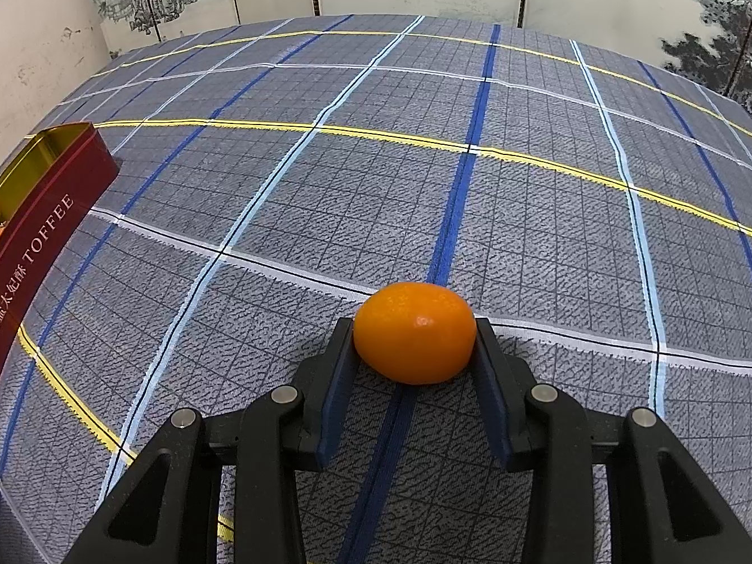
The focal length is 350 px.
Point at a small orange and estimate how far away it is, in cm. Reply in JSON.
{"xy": [414, 333], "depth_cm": 9.7}
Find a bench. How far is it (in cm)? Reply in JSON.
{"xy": [526, 218], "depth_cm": 16.5}
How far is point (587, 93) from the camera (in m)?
0.264
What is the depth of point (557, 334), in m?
0.126
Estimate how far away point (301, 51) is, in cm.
32.5
